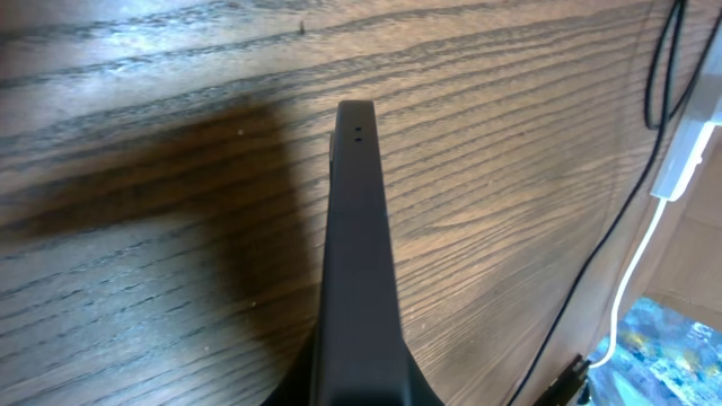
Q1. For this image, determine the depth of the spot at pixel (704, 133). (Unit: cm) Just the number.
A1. 41.8

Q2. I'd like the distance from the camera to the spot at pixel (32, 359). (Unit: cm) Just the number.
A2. 8.7

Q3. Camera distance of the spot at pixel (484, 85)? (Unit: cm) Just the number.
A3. 16.0

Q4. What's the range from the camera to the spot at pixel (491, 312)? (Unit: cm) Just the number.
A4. 26.7

